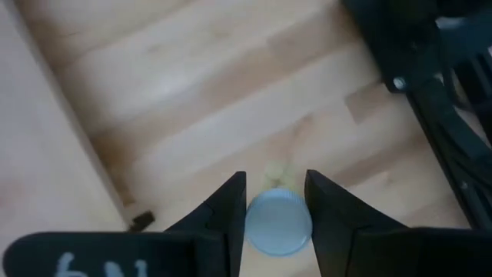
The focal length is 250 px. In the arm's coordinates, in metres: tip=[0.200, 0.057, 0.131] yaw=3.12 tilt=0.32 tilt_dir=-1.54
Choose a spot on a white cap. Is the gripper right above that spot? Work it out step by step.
White cap: pixel (278, 223)
Where the gripper would land: (272, 182)
Gap right in the image ≈ 0.001 m
Gap up in the image ≈ -0.010 m
Image right, in the arm's axes = (cos(yaw), sin(yaw)) = (cos(3.12), sin(3.12)) = (-1.000, 0.022)
Image up, in the arm's axes = (-sin(yaw), cos(yaw)) = (-0.022, -1.000)
Move = gap right * image right + gap up * image up = 0.001 * (-1.000, 0.022) + (-0.010) * (-0.022, -1.000) = (-0.001, 0.010) m
Goal = tip + move = (0.200, 0.057) + (-0.001, 0.010) = (0.199, 0.067) m
Distance to move = sqrt((-0.001)^2 + 0.010^2) = 0.010 m
Lined up (within 0.02 m)? 0.010 < 0.02, so yes
